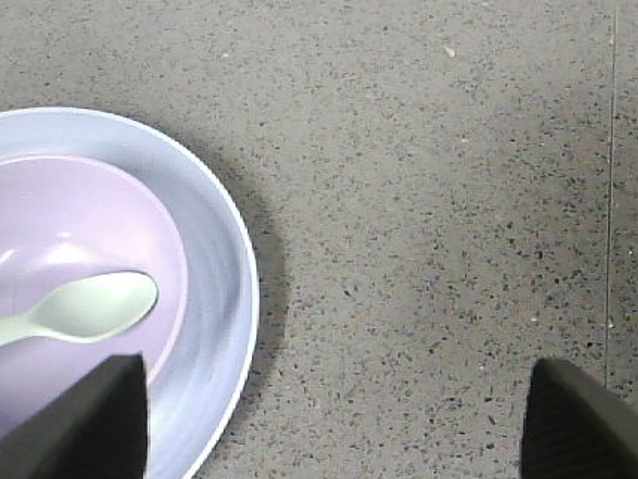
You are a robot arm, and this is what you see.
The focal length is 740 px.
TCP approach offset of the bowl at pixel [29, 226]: 8.8 in.
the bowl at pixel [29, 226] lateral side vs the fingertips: Left.
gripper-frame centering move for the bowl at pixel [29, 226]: Left 5.7 in / down 2.1 in.
